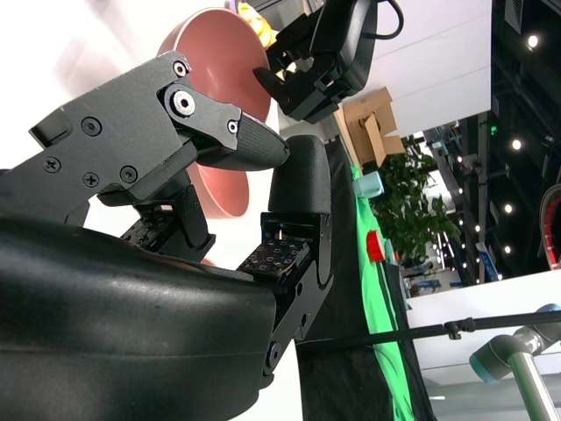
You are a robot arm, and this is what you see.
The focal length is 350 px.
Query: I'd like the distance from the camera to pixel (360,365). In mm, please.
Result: Estimated at 872mm.
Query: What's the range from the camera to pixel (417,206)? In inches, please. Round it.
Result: About 129in.
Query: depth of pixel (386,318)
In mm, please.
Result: Roughly 1096mm.
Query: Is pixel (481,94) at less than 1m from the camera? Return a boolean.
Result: false
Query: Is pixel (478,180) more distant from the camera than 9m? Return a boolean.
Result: false
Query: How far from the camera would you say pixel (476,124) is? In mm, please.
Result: It's 4083mm away.
